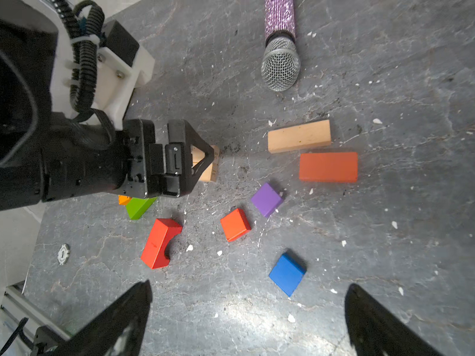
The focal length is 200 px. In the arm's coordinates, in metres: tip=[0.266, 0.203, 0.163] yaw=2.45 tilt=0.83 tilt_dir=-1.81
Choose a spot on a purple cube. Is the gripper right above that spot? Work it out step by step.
Purple cube: at (267, 199)
Going straight down, the gripper lands at: (303, 258)
Gap right in the image ≈ -0.036 m
Gap up in the image ≈ 0.064 m
Image right, in the arm's axes = (cos(yaw), sin(yaw)) = (cos(2.45), sin(2.45)) = (-0.770, 0.638)
Image up, in the arm's axes = (-sin(yaw), cos(yaw)) = (-0.638, -0.770)
Move = gap right · image right + gap up · image up = -0.036 · (-0.770, 0.638) + 0.064 · (-0.638, -0.770) = (-0.013, -0.072) m
Target = tip + move = (0.266, 0.203) + (-0.013, -0.072) = (0.253, 0.131) m
Distance to move = √((-0.013)² + (-0.072)²) = 0.073 m
Lined up (within 0.02 m)? 0.073 ≥ 0.02, so no
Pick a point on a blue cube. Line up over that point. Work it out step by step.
Blue cube: at (288, 273)
Going straight down, the gripper lands at: (303, 258)
Gap right in the image ≈ -0.015 m
Gap up in the image ≈ -0.014 m
Image right, in the arm's axes = (cos(yaw), sin(yaw)) = (cos(2.45), sin(2.45)) = (-0.770, 0.638)
Image up, in the arm's axes = (-sin(yaw), cos(yaw)) = (-0.638, -0.770)
Move = gap right · image right + gap up · image up = -0.015 · (-0.770, 0.638) + (-0.014) · (-0.638, -0.770) = (0.020, 0.001) m
Target = tip + move = (0.266, 0.203) + (0.020, 0.001) = (0.286, 0.204) m
Distance to move = √(0.020² + 0.001²) = 0.02002 m
Lined up before the move (within 0.02 m)? 0.02002 ≥ 0.02, so no
